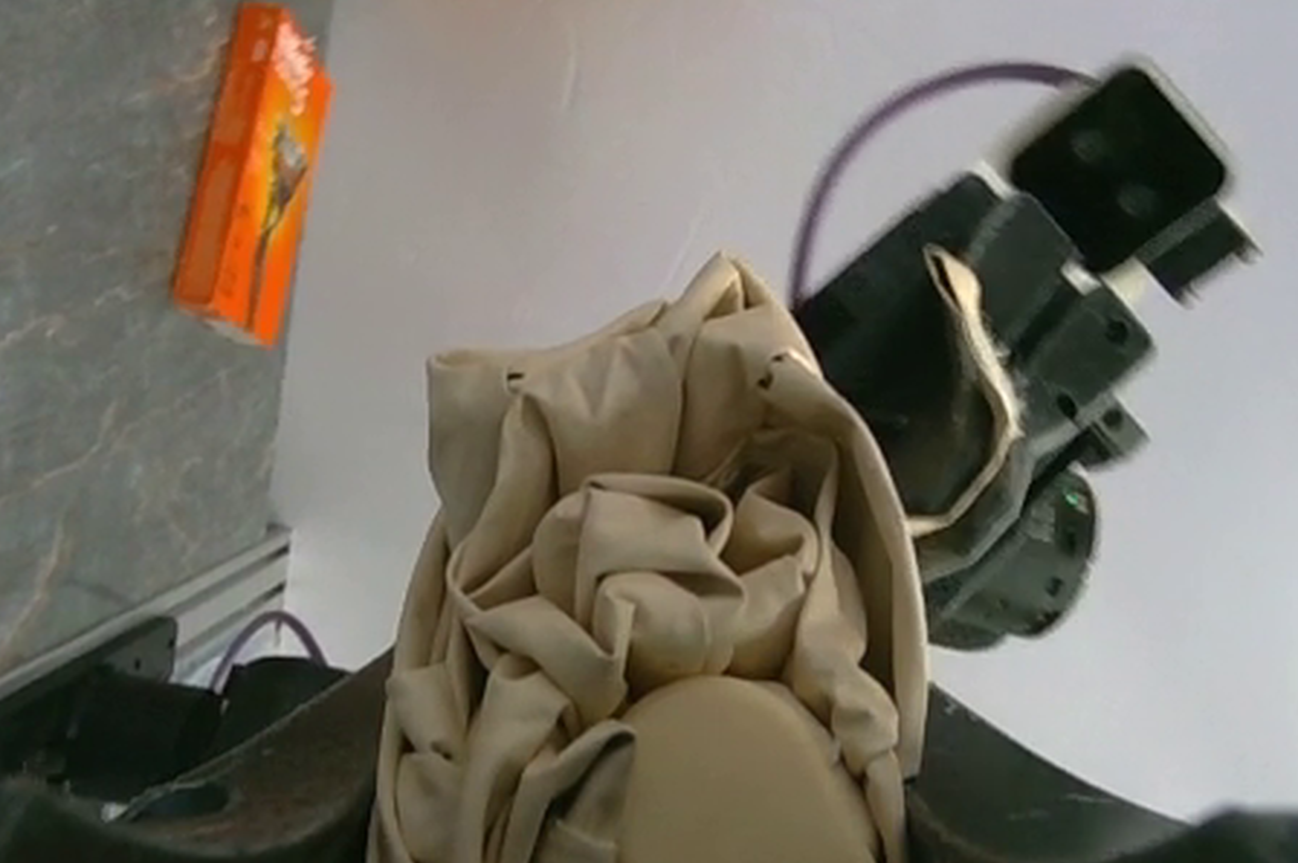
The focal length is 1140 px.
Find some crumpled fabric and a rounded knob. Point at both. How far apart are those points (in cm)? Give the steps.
Crumpled fabric: pixel (638, 600), depth ≈ 8.7 cm
Rounded knob: pixel (748, 861), depth ≈ 7.7 cm
Offset in the image plane ≈ 1.8 cm
Depth offset = 8.7 − 7.7 = 1.0 cm
Distance = √(offset in the image plane² + depth offset²) = √(1.8² + 1.0²) = 2.1 cm
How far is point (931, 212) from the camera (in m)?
0.27
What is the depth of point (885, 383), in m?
0.25
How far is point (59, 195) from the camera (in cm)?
48.3
